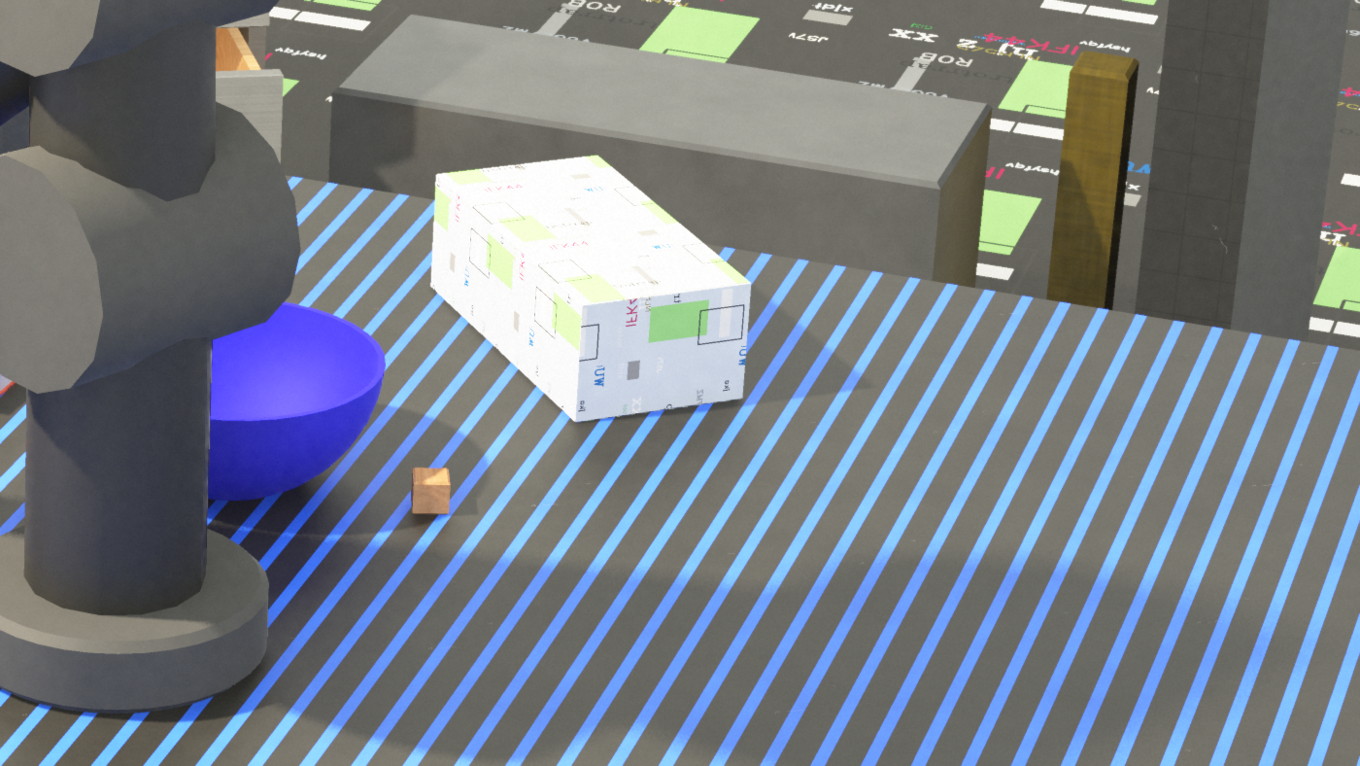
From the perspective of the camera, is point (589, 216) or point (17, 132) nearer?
point (589, 216)

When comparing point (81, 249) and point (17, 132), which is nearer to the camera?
point (81, 249)

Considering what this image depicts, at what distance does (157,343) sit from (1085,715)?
445mm

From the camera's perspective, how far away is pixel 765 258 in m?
2.698

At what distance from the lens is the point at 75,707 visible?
7.136ft

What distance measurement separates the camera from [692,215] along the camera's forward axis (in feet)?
12.989

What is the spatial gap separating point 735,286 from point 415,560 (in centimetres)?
25.6

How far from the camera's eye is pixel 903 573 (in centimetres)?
235.7

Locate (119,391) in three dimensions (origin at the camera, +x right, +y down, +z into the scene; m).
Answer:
(-0.238, 0.004, 2.145)

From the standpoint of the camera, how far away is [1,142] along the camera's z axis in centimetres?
272.5

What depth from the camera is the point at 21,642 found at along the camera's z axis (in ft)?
7.125

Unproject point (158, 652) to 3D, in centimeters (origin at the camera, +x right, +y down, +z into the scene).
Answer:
(-22.4, 11.6, 216.9)

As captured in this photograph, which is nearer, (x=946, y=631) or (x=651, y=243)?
(x=946, y=631)

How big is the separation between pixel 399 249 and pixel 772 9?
278.5 cm

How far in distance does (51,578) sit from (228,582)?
0.081 metres

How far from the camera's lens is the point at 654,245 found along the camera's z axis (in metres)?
2.536

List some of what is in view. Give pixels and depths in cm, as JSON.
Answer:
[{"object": "block", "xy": [430, 491], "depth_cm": 237.6}]

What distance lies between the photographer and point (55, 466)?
216.8 cm
